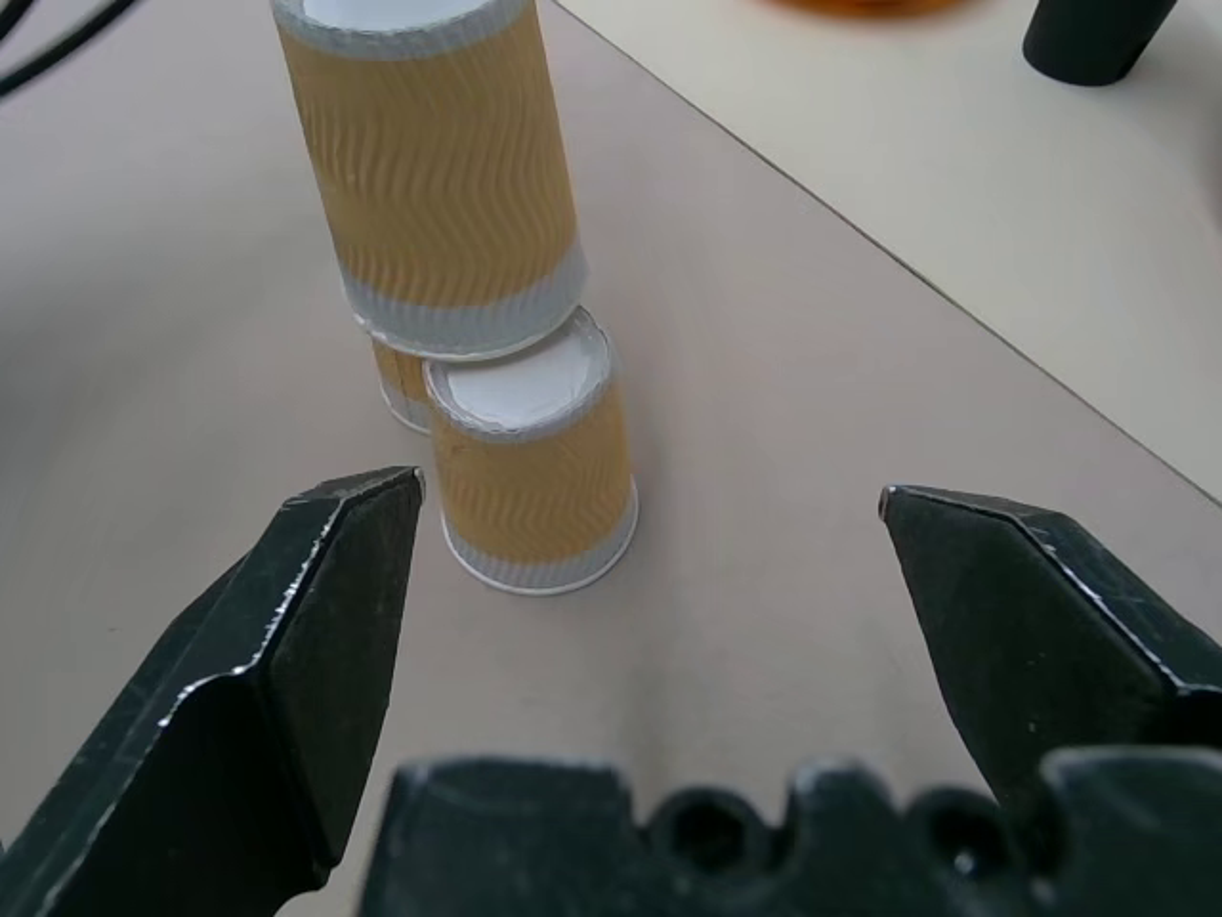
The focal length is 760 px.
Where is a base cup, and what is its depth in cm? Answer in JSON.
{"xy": [531, 459], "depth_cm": 20.1}
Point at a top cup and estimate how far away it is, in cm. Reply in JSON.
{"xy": [430, 170], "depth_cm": 15.7}
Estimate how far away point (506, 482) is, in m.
0.21
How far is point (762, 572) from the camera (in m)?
0.26
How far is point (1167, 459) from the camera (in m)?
0.28
